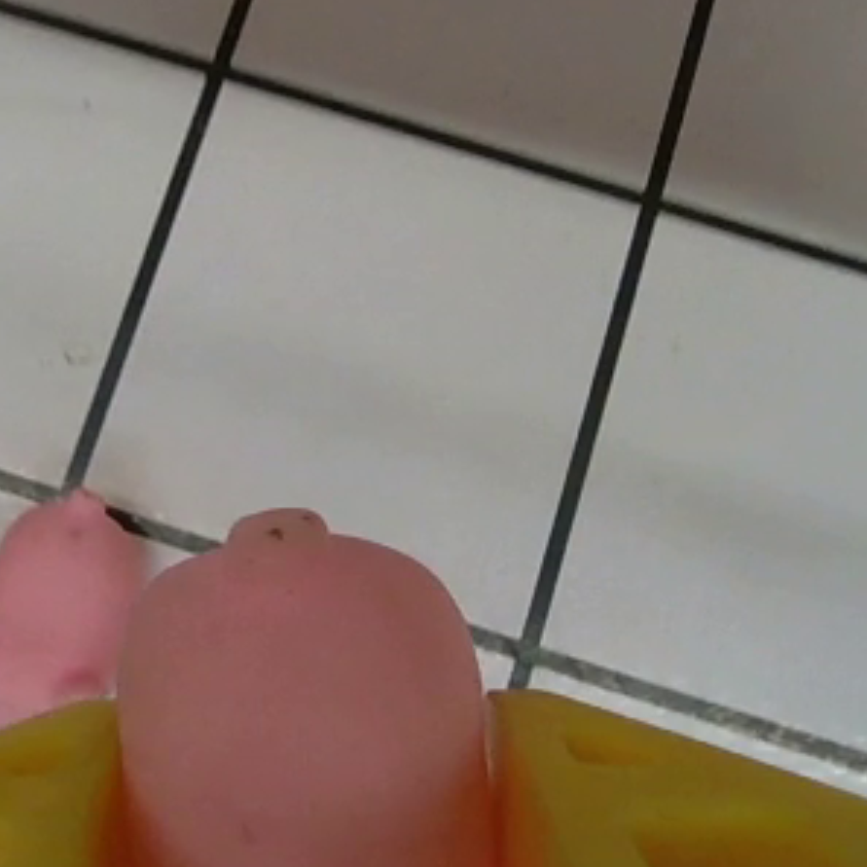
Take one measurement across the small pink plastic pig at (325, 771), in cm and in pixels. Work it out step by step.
Physical span ≈ 2.6 cm
Endpoints: (128, 790), (485, 757)
Apparent span = √((485 - 128)² + (790 - 757)²) = 359 px
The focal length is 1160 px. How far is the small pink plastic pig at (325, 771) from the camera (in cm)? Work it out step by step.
Distance = focal length · physical span / apparent span = 1160 · 2.6 / 359 = 8.4 cm
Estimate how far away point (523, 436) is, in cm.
24.3
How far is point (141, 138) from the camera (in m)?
0.256
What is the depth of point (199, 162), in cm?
25.5
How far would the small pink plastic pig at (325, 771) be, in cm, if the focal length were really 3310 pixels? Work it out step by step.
Distance = focal length · physical span / apparent span = 3310 · 2.6 / 359 = 24.0 cm
